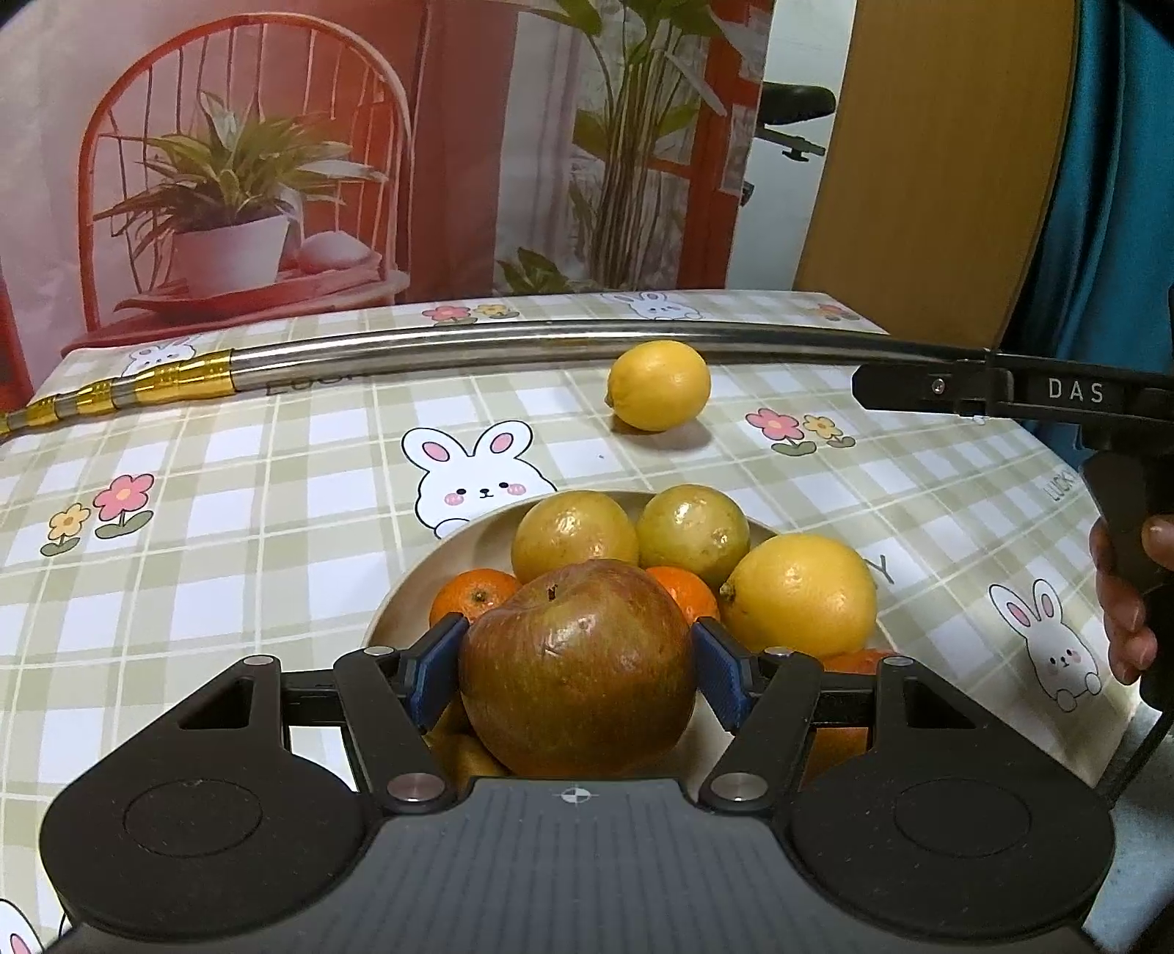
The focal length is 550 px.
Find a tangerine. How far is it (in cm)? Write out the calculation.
Position in the image: (473, 596)
Edge pixels: (428, 619), (507, 573)
Size in the image = sqrt((507 - 428)**2 + (619 - 573)**2) = 91 px
Real size ~ 3.2 cm
Distance = focal length * real size / size in the image = 550 * 3.2 / 91 = 19.3 cm
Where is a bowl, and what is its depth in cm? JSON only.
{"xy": [447, 547], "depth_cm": 20.2}
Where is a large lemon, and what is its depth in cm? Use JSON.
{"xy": [799, 595], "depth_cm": 17.0}
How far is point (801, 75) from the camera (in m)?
0.93
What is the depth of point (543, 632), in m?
0.12
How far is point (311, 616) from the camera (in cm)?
20.0
